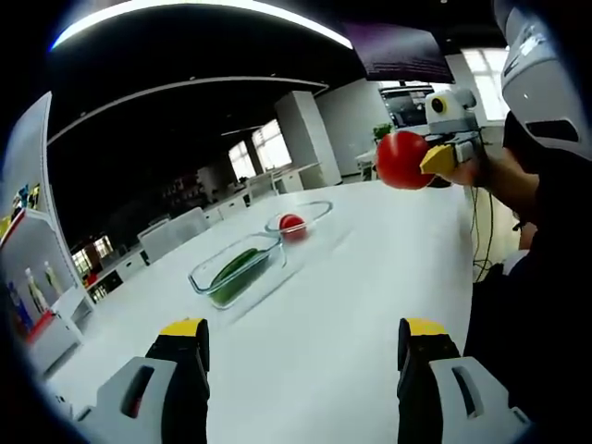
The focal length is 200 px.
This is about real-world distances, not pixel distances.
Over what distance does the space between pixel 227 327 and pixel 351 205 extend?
0.488 m

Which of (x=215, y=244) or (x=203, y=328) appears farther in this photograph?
(x=215, y=244)

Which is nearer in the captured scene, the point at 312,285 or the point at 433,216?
the point at 312,285

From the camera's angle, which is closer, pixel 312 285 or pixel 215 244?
pixel 312 285

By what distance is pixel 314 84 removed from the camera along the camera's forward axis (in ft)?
12.015

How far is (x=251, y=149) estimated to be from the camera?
4.818m

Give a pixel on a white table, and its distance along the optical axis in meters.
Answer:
(370, 277), 0.268 meters

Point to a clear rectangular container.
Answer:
(237,270)

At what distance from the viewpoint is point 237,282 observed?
328 mm

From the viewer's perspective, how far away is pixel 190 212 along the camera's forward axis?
41.83 inches

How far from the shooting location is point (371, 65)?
566mm

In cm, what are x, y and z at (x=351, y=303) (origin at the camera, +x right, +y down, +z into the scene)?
(6.5, 10.3, 23.5)

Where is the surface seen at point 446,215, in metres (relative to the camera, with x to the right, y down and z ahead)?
(0.305, -0.021, 0.333)

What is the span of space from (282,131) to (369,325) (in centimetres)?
480.5

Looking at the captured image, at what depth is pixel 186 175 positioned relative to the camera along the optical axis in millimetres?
3541

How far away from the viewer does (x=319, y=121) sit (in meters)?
4.181

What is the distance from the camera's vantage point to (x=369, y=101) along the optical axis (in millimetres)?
3768

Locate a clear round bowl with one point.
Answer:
(298,216)

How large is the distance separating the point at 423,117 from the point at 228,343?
1102mm

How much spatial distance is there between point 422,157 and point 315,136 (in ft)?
14.316
